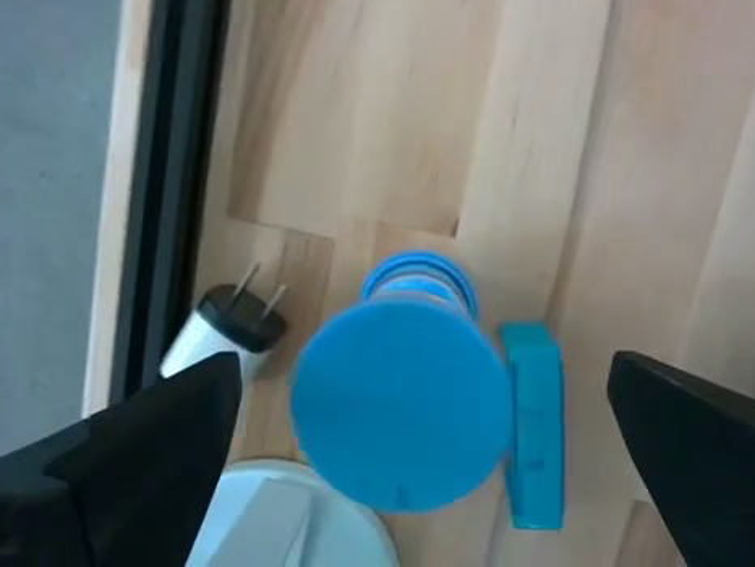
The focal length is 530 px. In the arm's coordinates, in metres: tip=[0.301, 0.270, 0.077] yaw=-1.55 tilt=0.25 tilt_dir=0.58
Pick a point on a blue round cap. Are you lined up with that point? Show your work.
Blue round cap: at (399, 402)
Where the gripper would land: (429, 371)
Offset right in the image: about -0.004 m
Offset up in the image: about -0.003 m
Image right, in the arm's axes = (cos(yaw), sin(yaw)) = (cos(-1.55), sin(-1.55)) = (0.021, -1.000)
Image up, in the arm's axes = (-sin(yaw), cos(yaw)) = (1.000, 0.021)
Move = offset right * image right + offset up * image up = -0.004 * (0.021, -1.000) + (-0.003) * (1.000, 0.021) = (-0.003, 0.004) m
Target = tip + move = (0.301, 0.270) + (-0.003, 0.004) = (0.298, 0.274) m
Distance to move = sqrt((-0.003)^2 + 0.004^2) = 0.005 m
Lined up (within 0.02 m)? 0.005 < 0.02, so yes
